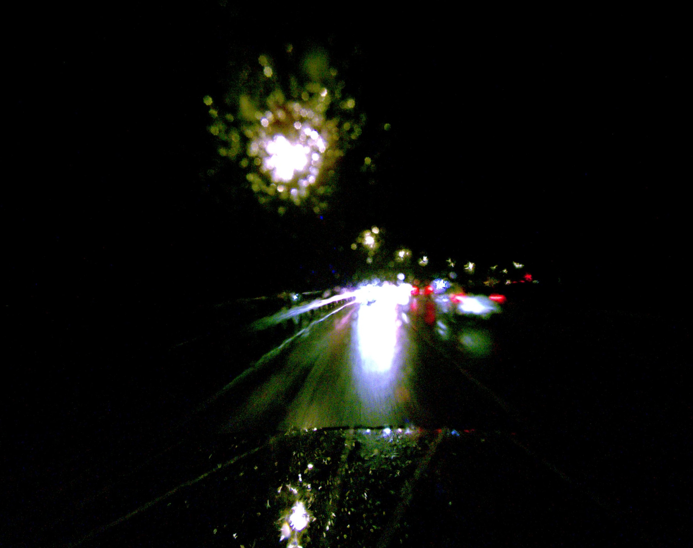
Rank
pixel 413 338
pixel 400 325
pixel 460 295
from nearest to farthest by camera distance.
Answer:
pixel 413 338
pixel 460 295
pixel 400 325

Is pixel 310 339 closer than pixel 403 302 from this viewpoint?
Yes

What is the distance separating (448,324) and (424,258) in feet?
39.9

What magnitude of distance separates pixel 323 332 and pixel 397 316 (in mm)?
5273

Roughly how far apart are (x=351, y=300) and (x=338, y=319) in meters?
12.8

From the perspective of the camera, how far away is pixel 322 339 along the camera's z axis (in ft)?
28.5

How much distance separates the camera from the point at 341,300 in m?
23.0

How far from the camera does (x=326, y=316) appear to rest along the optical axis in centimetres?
1447

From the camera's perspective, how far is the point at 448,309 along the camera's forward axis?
10839 mm

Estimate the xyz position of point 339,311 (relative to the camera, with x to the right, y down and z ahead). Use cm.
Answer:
(-44, 230, 1688)

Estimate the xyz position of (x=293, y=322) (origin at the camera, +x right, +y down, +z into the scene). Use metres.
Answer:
(-2.11, 1.91, 10.99)

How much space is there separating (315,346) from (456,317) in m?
5.22

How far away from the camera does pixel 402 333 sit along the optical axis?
30.0 feet

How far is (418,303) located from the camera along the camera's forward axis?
869 inches

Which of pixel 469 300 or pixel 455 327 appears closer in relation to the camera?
pixel 469 300

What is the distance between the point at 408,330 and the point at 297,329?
13.3 ft

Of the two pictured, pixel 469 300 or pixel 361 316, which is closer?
pixel 469 300

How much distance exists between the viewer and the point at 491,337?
8786 mm

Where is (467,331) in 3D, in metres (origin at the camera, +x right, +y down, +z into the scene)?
(4.04, 1.92, 9.13)

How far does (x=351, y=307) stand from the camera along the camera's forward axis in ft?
64.3

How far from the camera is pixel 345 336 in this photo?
29.6 feet

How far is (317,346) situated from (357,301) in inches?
664

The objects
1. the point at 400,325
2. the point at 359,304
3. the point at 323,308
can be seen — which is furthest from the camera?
the point at 359,304
